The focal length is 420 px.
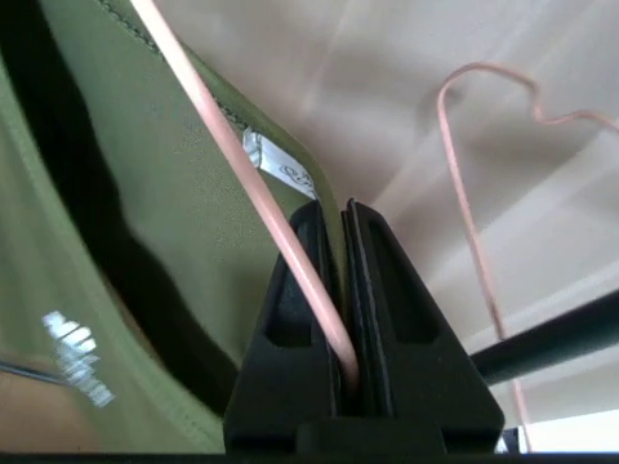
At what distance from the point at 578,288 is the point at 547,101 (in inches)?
19.03

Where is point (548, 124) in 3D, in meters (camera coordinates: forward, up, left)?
(0.434, 0.111, -0.248)

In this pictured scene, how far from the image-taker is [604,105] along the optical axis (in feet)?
1.340

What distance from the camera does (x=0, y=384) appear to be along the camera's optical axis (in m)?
0.817

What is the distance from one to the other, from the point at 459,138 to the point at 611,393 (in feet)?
2.422

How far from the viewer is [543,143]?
0.459m

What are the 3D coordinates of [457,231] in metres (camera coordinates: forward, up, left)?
(0.628, 0.001, -0.220)

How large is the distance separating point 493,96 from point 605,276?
1.666 ft

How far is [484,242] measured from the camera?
0.654 metres

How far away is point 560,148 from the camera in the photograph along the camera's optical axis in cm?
46.4

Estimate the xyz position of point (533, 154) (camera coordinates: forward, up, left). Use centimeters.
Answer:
(47.4, 8.8, -25.3)

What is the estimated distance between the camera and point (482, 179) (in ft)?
1.702

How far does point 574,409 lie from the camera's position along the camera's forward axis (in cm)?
93.9

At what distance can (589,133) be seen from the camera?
1.449 ft

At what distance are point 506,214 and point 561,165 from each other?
110mm

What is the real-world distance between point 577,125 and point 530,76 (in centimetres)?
9.4

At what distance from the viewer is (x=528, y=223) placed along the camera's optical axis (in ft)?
1.965
